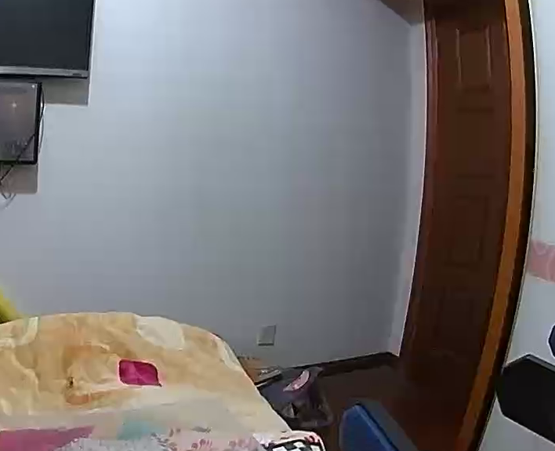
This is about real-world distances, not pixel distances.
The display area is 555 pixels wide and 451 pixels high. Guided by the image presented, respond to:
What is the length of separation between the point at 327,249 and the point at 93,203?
3.674 ft

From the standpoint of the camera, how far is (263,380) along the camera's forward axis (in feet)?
5.677

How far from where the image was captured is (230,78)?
1.913 m

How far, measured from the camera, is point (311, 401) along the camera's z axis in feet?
6.030

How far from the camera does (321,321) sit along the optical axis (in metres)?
2.340

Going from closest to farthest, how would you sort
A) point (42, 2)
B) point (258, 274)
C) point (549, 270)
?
point (549, 270), point (42, 2), point (258, 274)

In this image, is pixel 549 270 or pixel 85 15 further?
pixel 85 15

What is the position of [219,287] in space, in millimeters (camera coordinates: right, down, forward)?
(-242, 258, 1994)

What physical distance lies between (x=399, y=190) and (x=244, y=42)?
1.131 metres

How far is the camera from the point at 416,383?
2406 millimetres

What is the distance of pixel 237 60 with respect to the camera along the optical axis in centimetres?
192.1

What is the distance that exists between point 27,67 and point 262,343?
152.9 cm

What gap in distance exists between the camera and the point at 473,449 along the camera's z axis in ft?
4.726

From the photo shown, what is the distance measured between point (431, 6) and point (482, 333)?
1687 mm

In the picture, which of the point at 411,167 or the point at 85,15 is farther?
the point at 411,167

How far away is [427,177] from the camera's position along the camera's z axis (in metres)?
2.494

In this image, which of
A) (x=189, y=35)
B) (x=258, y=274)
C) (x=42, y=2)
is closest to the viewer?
(x=42, y=2)

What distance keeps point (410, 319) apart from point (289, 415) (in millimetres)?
1081

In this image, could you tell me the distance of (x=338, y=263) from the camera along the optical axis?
234.4cm

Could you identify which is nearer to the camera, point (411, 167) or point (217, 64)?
point (217, 64)

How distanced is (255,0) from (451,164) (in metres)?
1.225

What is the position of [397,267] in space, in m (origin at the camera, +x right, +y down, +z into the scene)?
(0.672, 0.213, 2.602)

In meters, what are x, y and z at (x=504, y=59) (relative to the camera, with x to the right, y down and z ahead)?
(1.125, -0.780, 2.025)
